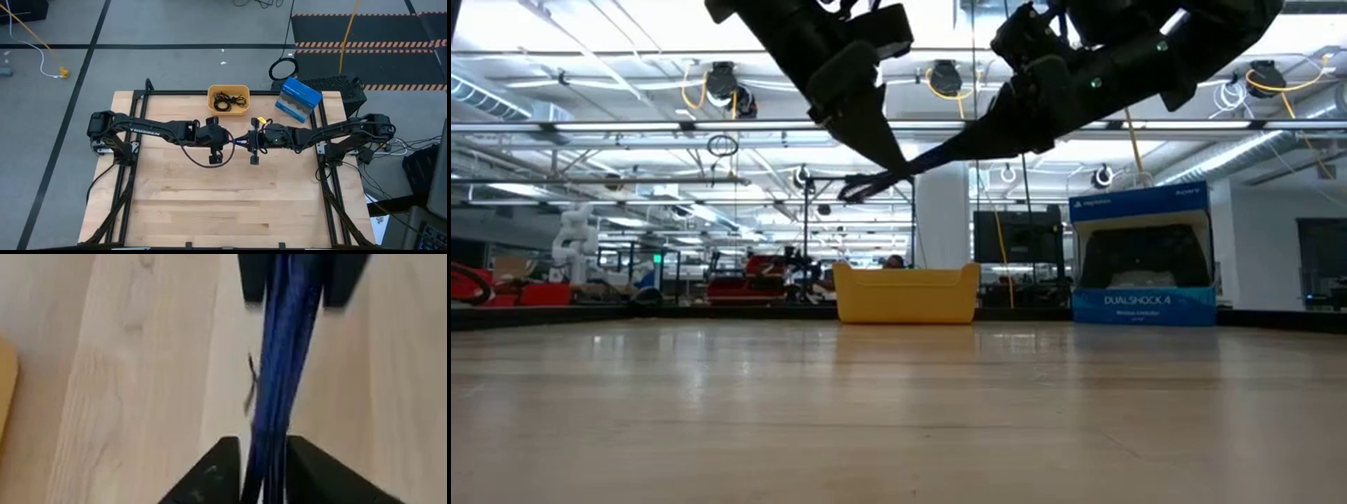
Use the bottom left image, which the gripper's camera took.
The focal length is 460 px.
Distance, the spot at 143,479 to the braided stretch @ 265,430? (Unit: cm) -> 18.2 cm or so.
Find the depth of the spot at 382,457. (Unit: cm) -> About 23.7 cm from the camera.
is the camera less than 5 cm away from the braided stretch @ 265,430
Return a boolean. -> False
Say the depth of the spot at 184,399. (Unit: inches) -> It's about 10.9 in away.
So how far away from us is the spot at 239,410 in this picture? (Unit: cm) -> 26.5 cm, roughly.
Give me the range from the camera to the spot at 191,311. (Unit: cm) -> 29.5 cm from the camera.
